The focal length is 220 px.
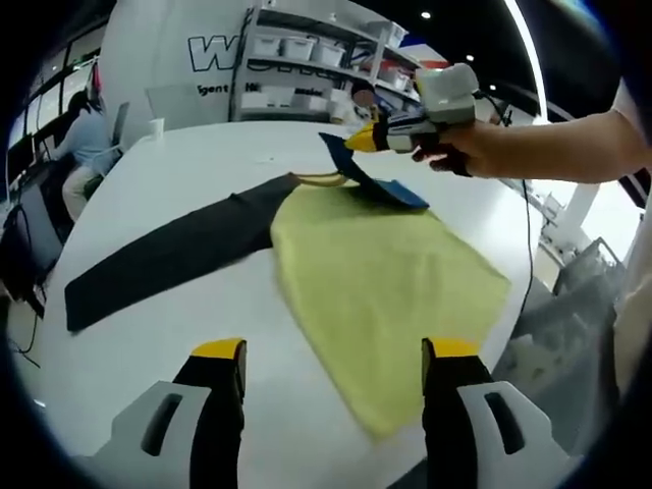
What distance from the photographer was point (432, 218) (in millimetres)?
416

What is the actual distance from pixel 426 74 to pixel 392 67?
12.002ft

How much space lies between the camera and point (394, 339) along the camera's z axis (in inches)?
7.63

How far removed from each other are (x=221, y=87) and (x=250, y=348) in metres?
2.71

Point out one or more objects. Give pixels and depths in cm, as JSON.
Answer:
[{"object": "long dark sleeve", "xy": [173, 255], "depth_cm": 21.2}, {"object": "garment", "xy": [388, 286], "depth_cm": 24.8}, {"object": "white table", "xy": [183, 307], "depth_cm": 17.1}]

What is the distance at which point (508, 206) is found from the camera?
0.78 metres

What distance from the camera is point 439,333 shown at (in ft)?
0.68

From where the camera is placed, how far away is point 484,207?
1.974 feet

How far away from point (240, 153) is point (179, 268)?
15.99 inches

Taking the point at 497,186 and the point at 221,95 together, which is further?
the point at 221,95

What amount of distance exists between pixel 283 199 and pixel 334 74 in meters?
2.98

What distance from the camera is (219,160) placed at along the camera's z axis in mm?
447

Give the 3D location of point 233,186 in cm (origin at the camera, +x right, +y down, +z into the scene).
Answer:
(-17.6, -10.5, 35.8)

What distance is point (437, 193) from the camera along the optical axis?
56.0 cm

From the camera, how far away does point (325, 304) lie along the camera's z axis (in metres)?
0.21

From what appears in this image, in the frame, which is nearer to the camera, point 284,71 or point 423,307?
point 423,307

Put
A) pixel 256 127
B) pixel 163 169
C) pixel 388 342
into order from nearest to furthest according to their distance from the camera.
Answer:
1. pixel 388 342
2. pixel 163 169
3. pixel 256 127

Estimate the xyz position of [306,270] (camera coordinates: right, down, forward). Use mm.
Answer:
(-27, 29, 242)
